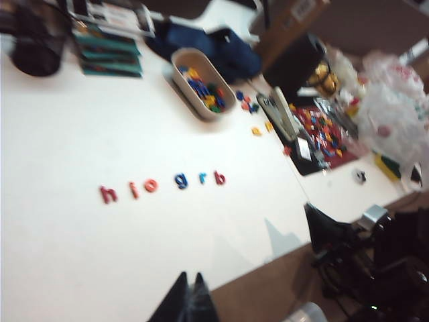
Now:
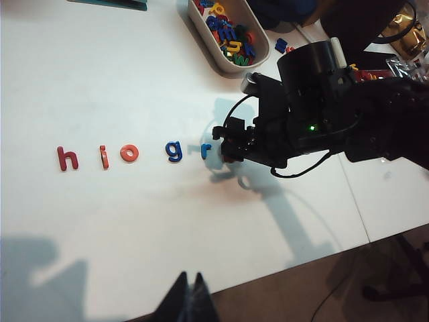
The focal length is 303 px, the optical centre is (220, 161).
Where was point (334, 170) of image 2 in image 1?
[293, 184]
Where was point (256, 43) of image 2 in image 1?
[225, 96]
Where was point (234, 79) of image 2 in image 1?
[213, 123]
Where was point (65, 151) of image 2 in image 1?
[106, 189]
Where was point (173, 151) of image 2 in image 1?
[181, 180]
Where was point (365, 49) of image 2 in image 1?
[298, 92]
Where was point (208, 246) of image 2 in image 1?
[218, 248]
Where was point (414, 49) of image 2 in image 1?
[331, 89]
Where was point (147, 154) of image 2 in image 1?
[163, 185]
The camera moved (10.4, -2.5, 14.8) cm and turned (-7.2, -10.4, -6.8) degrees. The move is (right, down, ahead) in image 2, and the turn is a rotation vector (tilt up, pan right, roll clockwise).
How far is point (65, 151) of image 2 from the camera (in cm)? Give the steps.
In image 1: (106, 189)
Lens distortion: small
Without the rotation = (106, 189) rotated by (7.2, 10.4, 6.8) degrees = (165, 141)
Disparity in x = 165 − 65 = 100 px
Pixels from centre = 165 − 220 = -55 px
Depth = (focal length × move right − pixels from centre × move ahead) / disparity = (303 × 10.4 − (-55) × 14.8) / 100 = (3151.2 − (-814)) / 100 = 3965.2 / 100 = 39.7 cm
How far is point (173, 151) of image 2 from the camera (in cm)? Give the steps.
In image 1: (181, 180)
Lens distortion: small
Without the rotation = (181, 180) rotated by (7.2, 10.4, 6.8) degrees = (236, 140)
Disparity in x = 236 − 173 = 63 px
Pixels from centre = 236 − 220 = 16 px
Depth = (focal length × move right − pixels from centre × move ahead) / disparity = (303 × 10.4 − 16 × 14.8) / 63 = (3151.2 − 236.8) / 63 = 2914.4 / 63 = 46.3 cm
